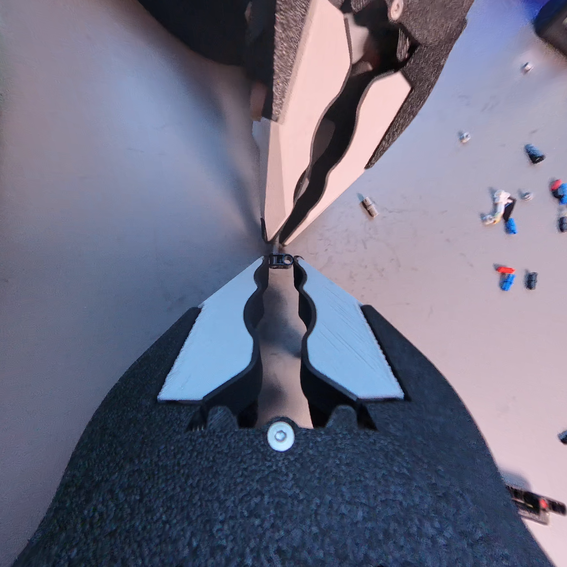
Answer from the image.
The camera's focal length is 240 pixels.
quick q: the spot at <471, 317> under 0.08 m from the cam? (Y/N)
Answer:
N
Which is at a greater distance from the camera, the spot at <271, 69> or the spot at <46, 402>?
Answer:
spot at <46, 402>
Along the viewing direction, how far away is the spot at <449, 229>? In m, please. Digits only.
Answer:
0.201
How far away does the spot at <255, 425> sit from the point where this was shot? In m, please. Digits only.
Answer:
0.136
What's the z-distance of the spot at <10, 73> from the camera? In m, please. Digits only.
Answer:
0.139
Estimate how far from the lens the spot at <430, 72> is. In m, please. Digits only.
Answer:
0.117
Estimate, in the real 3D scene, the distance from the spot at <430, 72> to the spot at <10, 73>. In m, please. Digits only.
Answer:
0.233
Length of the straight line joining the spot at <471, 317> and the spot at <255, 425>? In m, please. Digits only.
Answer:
0.182
